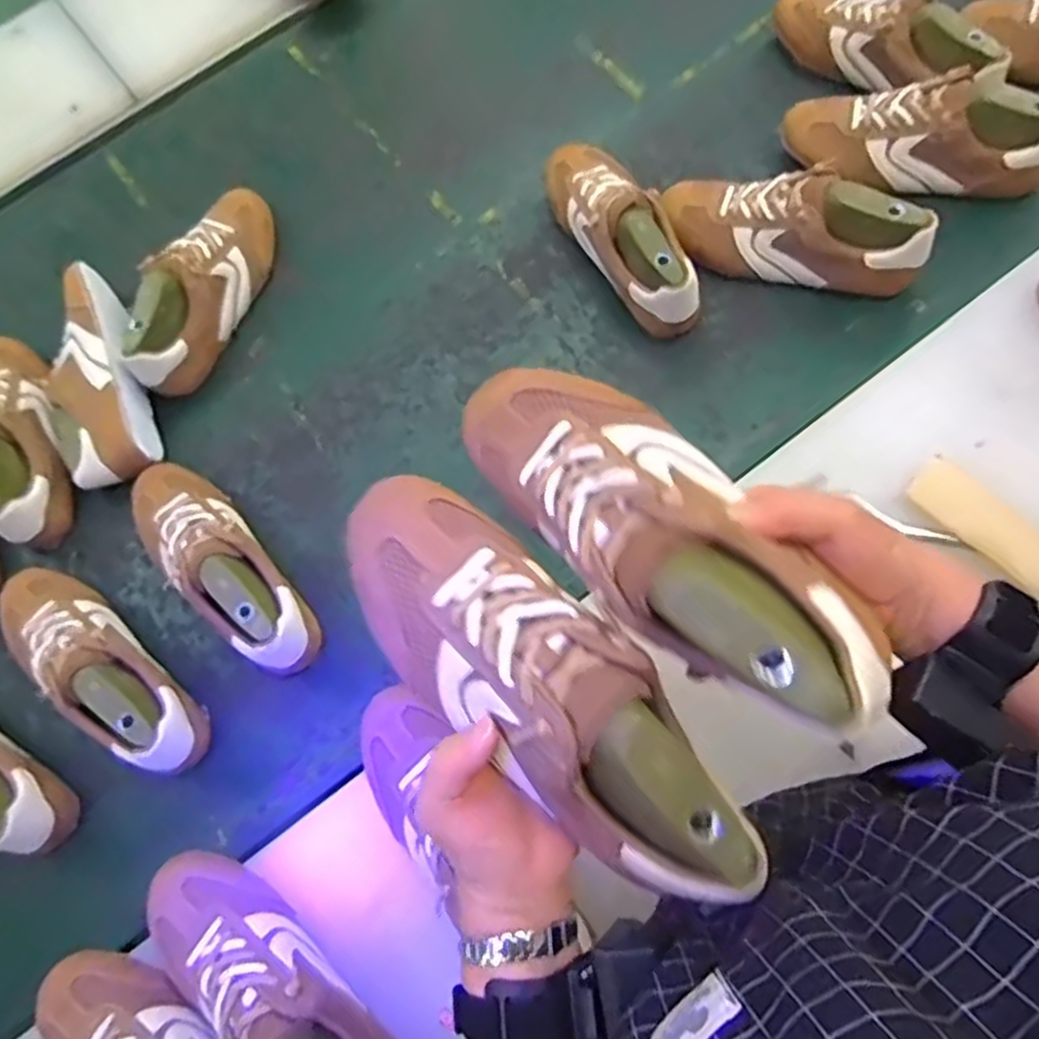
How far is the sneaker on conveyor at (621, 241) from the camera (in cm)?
75.3
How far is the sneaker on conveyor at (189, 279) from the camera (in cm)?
79.3
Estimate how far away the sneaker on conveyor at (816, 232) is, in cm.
71.7
